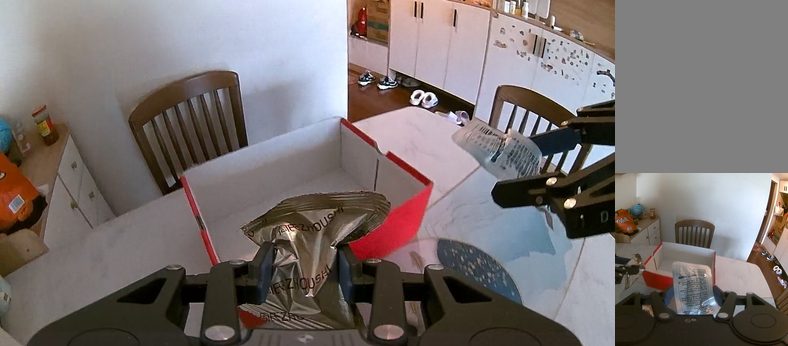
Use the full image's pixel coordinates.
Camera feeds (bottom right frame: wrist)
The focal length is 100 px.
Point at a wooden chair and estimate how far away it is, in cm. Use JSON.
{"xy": [694, 232], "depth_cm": 116.0}
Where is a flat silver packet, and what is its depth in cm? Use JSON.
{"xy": [693, 286], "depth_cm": 13.2}
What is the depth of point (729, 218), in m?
1.023
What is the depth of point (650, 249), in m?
0.611
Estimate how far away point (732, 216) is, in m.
1.004
